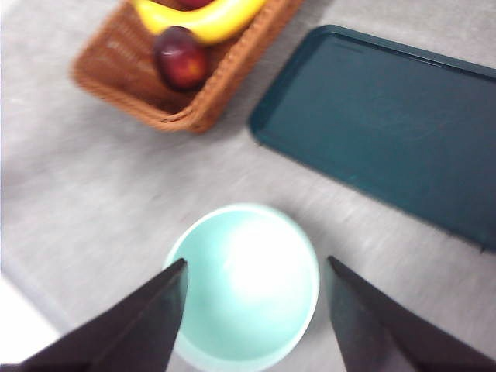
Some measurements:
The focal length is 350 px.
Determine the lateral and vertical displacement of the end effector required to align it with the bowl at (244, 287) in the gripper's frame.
left: 0.4 inches, then down: 4.9 inches

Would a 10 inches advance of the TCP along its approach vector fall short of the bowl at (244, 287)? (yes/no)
no

